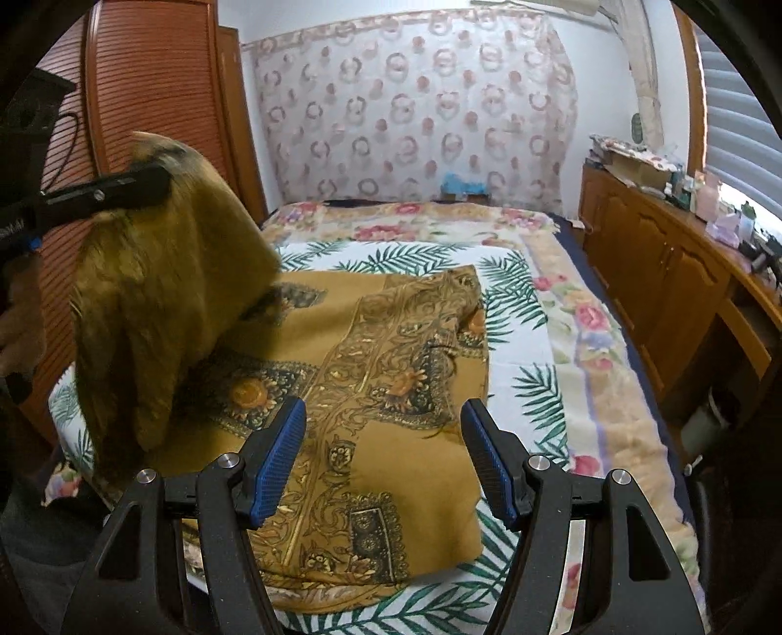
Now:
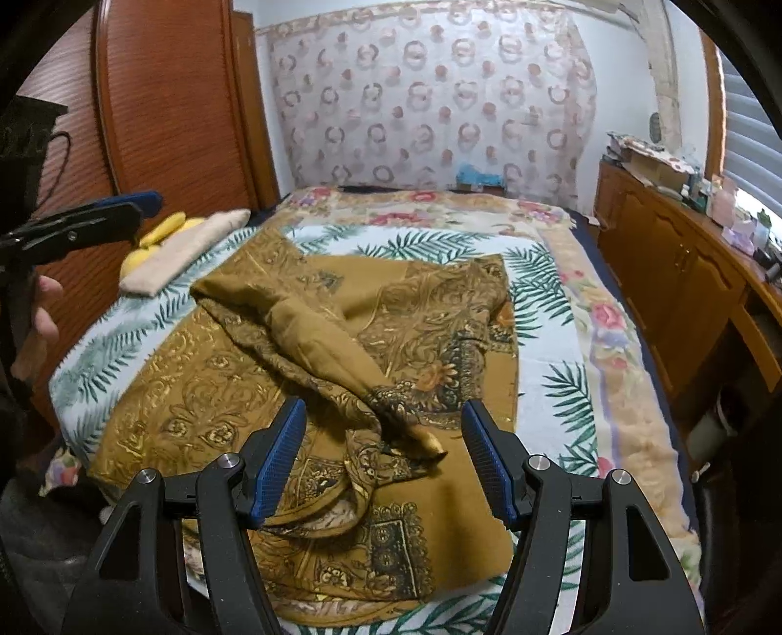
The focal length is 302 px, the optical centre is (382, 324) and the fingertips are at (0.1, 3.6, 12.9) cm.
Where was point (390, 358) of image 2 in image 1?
[367, 367]
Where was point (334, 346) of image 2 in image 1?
[314, 357]
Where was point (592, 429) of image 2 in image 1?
[562, 425]
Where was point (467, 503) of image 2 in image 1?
[439, 492]
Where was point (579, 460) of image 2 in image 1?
[549, 456]
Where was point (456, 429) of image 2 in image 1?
[427, 429]
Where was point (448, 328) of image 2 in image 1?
[421, 338]
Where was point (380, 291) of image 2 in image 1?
[358, 302]
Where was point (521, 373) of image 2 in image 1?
[491, 376]
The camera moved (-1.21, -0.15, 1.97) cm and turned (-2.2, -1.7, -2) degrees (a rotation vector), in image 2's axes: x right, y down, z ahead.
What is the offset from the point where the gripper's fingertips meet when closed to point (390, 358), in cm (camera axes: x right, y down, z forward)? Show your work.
Same point in image 1: (367, 367)
Lens distortion: small
Without the rotation = (367, 367) rotated by (2.2, 1.7, 2) degrees = (375, 355)
Shift in x = 375 - 390 = -15 px
Pixels from centre = 375 - 382 = -7 px
Depth = (focal length * move right - pixels from centre * move ahead) / shift = (302 * (-1.21) - (-7) * 1.97) / (-15) = (-365.42 - (-13.79)) / (-15) = -351.63 / (-15) = 23.4 cm
Right of the camera = (x - centre x) * depth / focal length = (390 - 382) * 23.4 / 302 = 0.6 cm
Down from the camera = (y - centre y) * depth / focal length = (358 - 324) * 23.4 / 302 = 2.6 cm
Offset = (right, down, depth) - fingertips = (0.6, 2.6, 23.4) - (0.1, 3.6, 12.9) = (0.5, -1.0, 10.5) cm
Between the fingers? no
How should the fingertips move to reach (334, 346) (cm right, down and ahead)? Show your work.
Same point in image 1: (314, 357)
Lens distortion: too large to triangulate
Depth by eye ≈ 19.3 cm
Right of the camera = (x - centre x) * depth / focal length = (334 - 382) * 19.3 / 302 = -3.1 cm
Down from the camera = (y - centre y) * depth / focal length = (346 - 324) * 19.3 / 302 = 1.4 cm
Offset = (right, down, depth) - fingertips = (-3.1, 1.4, 19.3) - (0.1, 3.6, 12.9) = (-3.2, -2.2, 6.4) cm
Between the fingers? no
